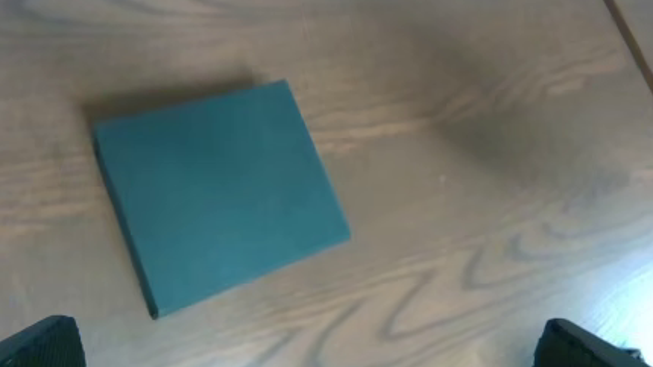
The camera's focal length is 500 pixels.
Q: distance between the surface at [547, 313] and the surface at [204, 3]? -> 613 millimeters
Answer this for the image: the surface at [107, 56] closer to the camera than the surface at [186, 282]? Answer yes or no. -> no
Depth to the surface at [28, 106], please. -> 492 millimeters
